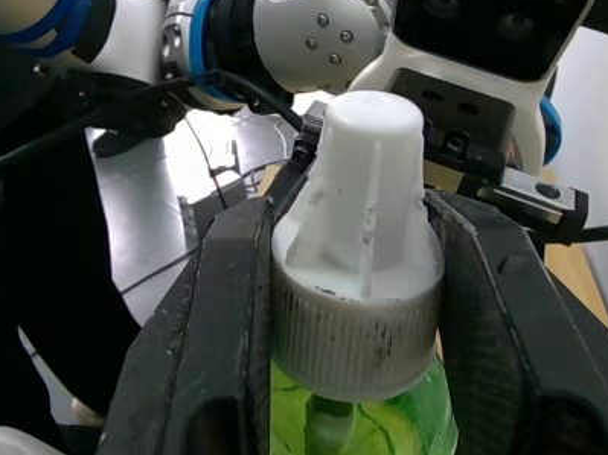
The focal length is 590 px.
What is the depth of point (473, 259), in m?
0.08
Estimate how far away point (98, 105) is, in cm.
31.6
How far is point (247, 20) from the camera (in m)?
0.28
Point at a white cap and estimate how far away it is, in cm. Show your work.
Pixel: (355, 244)
Edge pixels: (358, 92), (358, 402)
Span in pixels = 402 - 92 = 310 px
True span ≈ 4.7 cm
Depth = focal length × true span / span in pixels = 590 × 4.7 / 310 = 8.9 cm
